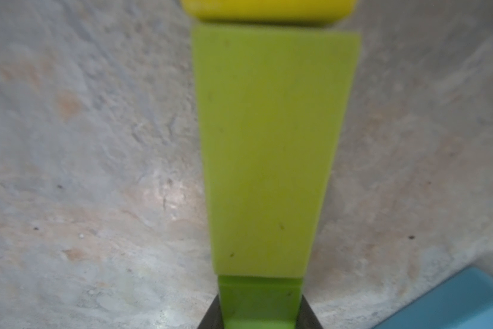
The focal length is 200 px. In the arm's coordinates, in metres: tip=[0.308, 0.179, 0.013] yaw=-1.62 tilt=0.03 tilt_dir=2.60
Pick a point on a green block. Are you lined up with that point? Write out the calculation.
Green block: pixel (260, 316)
Where the gripper would land: (259, 301)
Gap right in the picture ≈ 0.000 m
Gap up in the picture ≈ 0.013 m (measured parallel to the ground, though from here the point appears below the landing spot)
Picture right, in the arm's axes = (cos(yaw), sin(yaw)) = (cos(-1.62), sin(-1.62)) = (-0.049, -0.999)
Picture up, in the arm's axes = (-sin(yaw), cos(yaw)) = (0.999, -0.049)
Move = gap right × picture right + gap up × picture up = 0.000 × (-0.049, -0.999) + 0.013 × (0.999, -0.049) = (0.013, -0.001) m
Goal = tip + move = (0.308, 0.179) + (0.013, -0.001) = (0.321, 0.178) m
Length of the move = √(0.013² + (-0.001)²) = 0.013 m
Lined up (within 0.02 m)? 0.013 < 0.02, so yes
